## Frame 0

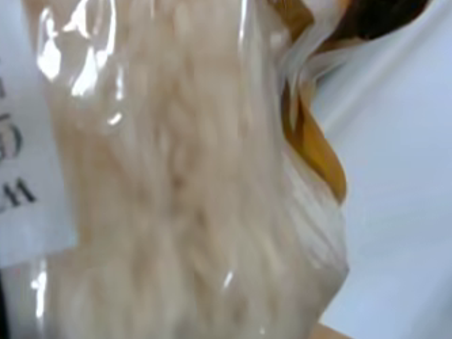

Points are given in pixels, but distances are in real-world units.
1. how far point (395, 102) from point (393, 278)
approximately 195 mm
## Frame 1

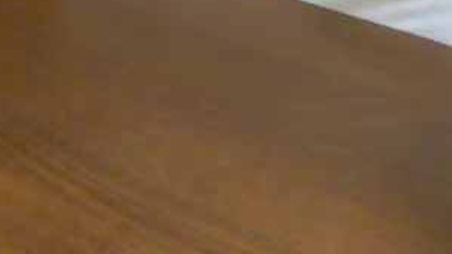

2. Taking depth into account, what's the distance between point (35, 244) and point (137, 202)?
approximately 69 mm
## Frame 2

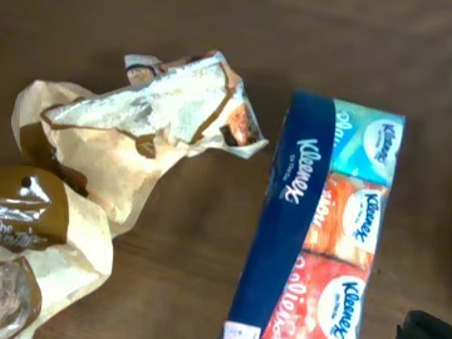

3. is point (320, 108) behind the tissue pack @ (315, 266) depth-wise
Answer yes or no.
yes
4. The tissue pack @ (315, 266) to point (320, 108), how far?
approximately 103 mm
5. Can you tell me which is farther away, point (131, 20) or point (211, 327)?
point (131, 20)
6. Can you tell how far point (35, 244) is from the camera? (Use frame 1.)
approximately 304 mm
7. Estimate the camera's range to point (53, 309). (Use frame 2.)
approximately 224 mm
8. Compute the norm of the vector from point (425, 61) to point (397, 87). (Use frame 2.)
approximately 40 mm
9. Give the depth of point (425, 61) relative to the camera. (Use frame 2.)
approximately 369 mm
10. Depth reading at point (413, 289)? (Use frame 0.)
approximately 517 mm
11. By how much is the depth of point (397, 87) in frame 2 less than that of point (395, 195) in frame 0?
142 mm
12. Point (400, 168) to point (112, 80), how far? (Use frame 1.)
approximately 263 mm
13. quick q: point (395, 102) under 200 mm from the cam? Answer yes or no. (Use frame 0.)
no
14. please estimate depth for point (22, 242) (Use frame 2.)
approximately 238 mm
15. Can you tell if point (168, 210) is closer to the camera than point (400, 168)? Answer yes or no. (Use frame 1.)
yes
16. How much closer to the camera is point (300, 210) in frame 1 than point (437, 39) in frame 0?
166 mm
